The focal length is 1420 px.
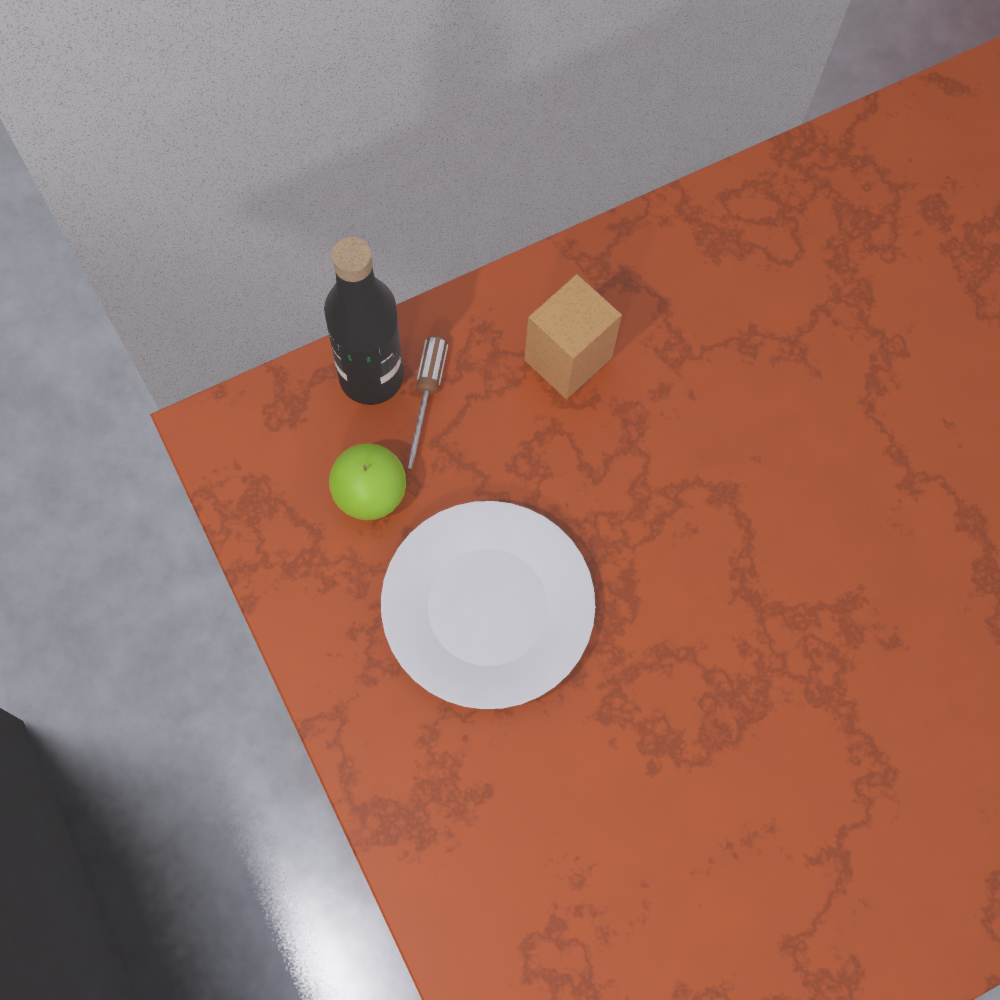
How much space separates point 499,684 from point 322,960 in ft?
2.722

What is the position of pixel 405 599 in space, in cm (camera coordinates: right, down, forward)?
(-8.2, 8.6, 122.9)

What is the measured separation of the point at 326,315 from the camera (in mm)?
1171

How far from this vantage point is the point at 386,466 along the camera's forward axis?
3.998ft

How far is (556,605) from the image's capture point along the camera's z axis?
123.5cm

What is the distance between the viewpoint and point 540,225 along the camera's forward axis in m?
2.140

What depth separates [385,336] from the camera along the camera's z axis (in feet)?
3.872

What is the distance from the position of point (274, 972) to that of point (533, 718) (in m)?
0.845

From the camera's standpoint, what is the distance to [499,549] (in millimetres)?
1253

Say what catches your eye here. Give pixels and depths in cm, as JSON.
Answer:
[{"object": "bottle", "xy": [363, 327], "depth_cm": 115.6}, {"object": "box", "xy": [571, 336], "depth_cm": 122.3}]

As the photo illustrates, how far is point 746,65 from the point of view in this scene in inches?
78.75

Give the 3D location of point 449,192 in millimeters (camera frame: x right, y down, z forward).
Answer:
(-68, -417, 1919)

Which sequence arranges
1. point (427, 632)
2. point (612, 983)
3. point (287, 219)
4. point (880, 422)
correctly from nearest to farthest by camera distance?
point (612, 983) < point (427, 632) < point (880, 422) < point (287, 219)

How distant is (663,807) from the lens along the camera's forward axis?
1.189 metres

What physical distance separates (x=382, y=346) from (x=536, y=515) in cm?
20.2

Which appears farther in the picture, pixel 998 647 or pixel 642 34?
pixel 642 34

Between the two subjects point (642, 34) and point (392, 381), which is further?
point (642, 34)

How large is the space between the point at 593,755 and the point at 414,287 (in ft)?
3.565
